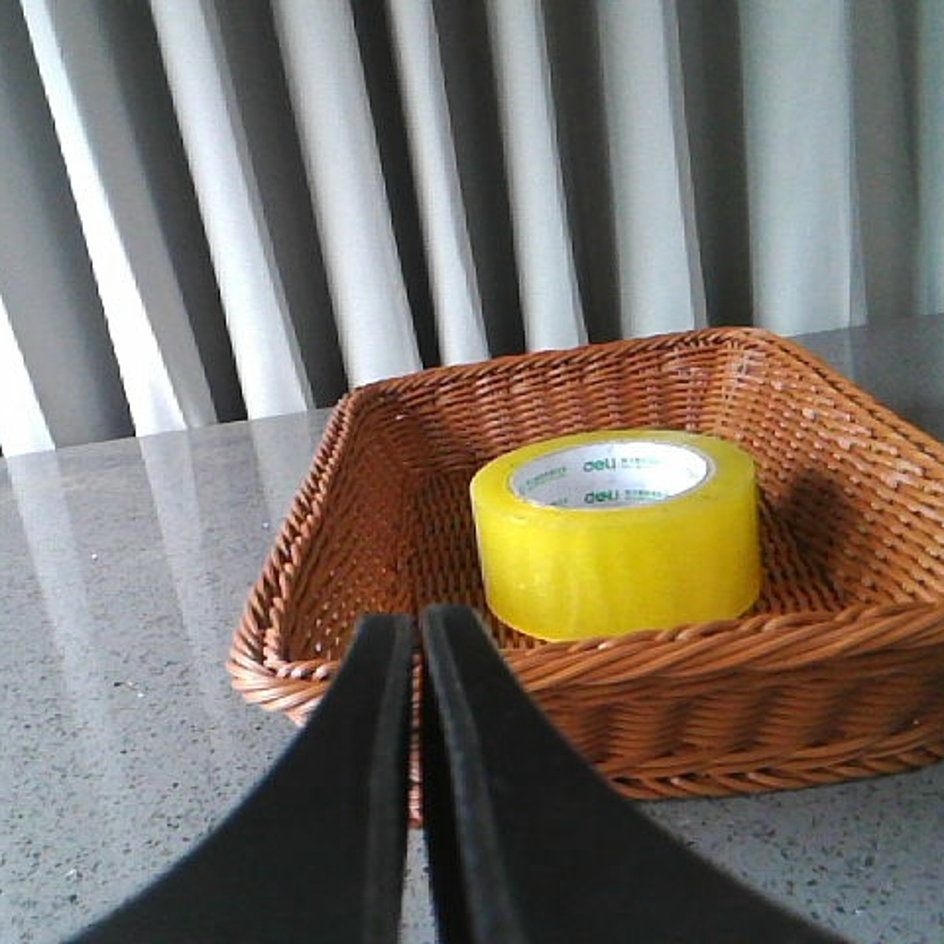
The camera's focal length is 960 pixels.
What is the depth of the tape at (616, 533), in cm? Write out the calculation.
True size ≈ 10.5 cm
Edges: (478, 550), (757, 515)
Size in the image = sqrt((757 - 478)^2 + (550 - 515)^2) = 281 px
Distance = focal length * true size / size in the image = 960 * 10.5 / 281 = 35.9 cm
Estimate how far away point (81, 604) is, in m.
0.497
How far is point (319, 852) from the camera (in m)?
0.067
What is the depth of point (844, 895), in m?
0.252
